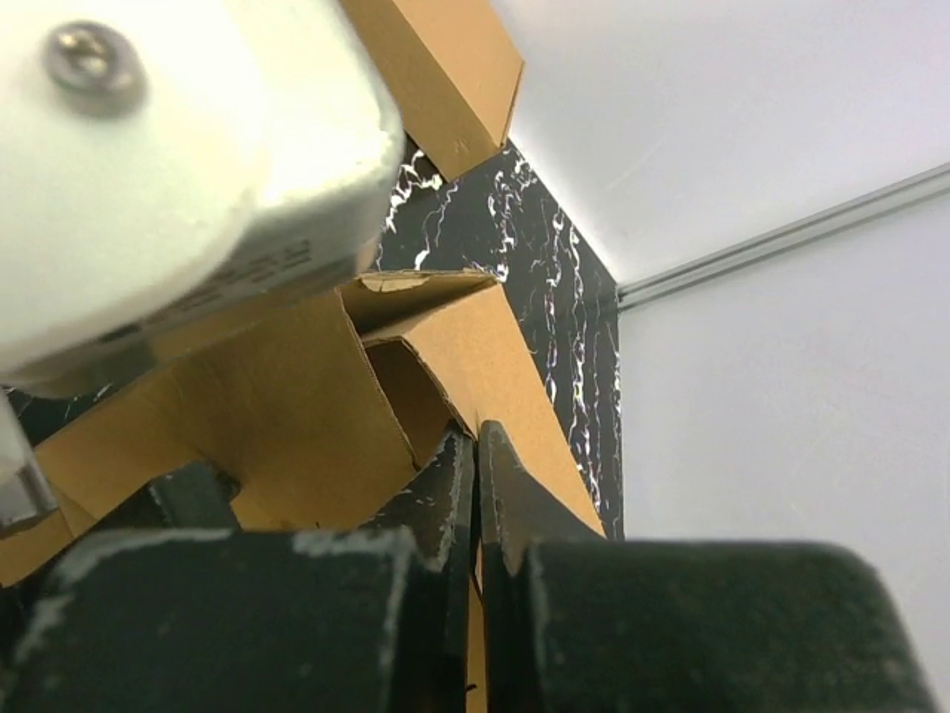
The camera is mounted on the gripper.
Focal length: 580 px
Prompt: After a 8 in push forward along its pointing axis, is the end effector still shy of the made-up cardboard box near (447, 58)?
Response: Yes.

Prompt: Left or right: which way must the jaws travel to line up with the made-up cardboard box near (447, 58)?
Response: Going by the photo, left.

